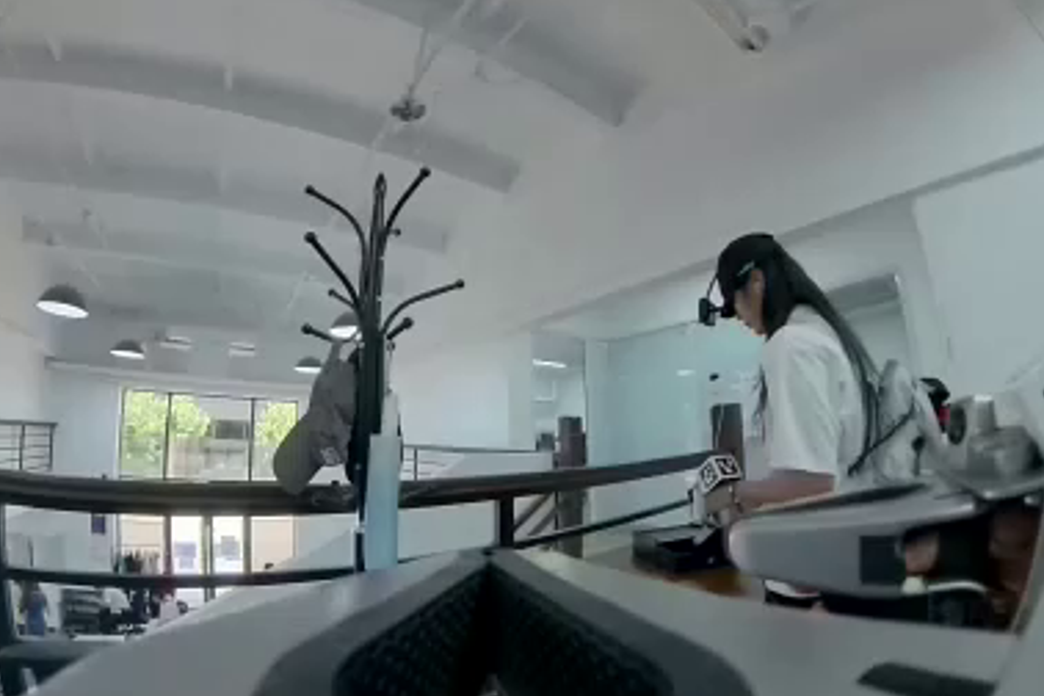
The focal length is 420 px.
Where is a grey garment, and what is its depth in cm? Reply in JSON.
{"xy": [316, 443], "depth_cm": 73.0}
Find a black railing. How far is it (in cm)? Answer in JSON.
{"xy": [481, 487], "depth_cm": 125.8}
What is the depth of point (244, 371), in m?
6.025
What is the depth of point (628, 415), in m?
4.810
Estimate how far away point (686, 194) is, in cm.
262.2
